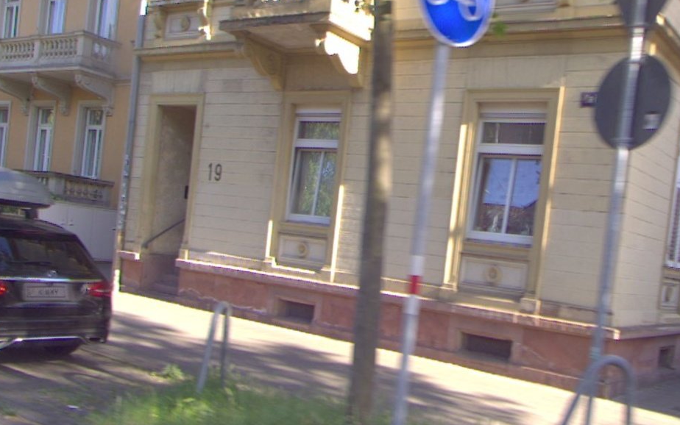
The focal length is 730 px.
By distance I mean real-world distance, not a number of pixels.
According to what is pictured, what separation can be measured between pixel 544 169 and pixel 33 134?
19802 millimetres

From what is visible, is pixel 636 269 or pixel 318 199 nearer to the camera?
pixel 636 269

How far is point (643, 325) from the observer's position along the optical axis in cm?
954

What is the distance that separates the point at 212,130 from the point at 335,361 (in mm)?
5861

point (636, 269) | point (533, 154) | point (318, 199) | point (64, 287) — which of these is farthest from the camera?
point (318, 199)

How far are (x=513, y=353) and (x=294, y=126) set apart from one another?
538cm

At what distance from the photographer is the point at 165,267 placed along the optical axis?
1497cm

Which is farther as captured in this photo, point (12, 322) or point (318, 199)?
point (318, 199)

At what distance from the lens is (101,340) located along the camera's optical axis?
773 cm

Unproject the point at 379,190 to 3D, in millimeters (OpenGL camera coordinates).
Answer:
(258, 135, -4658)

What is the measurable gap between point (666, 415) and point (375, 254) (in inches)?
208

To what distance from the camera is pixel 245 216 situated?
12960 millimetres

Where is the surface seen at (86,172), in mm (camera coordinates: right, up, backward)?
(-7615, 1125, -23442)

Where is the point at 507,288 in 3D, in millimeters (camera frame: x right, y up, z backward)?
(2300, -997, -9728)

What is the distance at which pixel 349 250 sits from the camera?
11.4m

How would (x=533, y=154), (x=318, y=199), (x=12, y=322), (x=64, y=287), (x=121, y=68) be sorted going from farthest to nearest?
(x=121, y=68) → (x=318, y=199) → (x=533, y=154) → (x=64, y=287) → (x=12, y=322)

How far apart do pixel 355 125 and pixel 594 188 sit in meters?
4.03

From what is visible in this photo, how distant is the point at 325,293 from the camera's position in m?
11.6

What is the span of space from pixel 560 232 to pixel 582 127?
4.42 ft

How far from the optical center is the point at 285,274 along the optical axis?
12154 mm

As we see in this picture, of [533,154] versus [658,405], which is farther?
[533,154]

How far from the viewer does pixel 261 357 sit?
903 cm

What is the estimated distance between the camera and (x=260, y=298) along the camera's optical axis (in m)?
12.5
